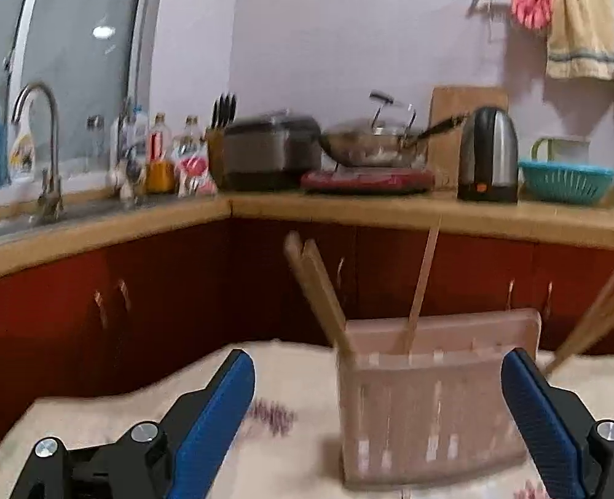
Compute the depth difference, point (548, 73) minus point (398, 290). 129mm.
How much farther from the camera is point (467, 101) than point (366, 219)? 321mm.
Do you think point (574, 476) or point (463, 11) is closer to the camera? Point (574, 476).
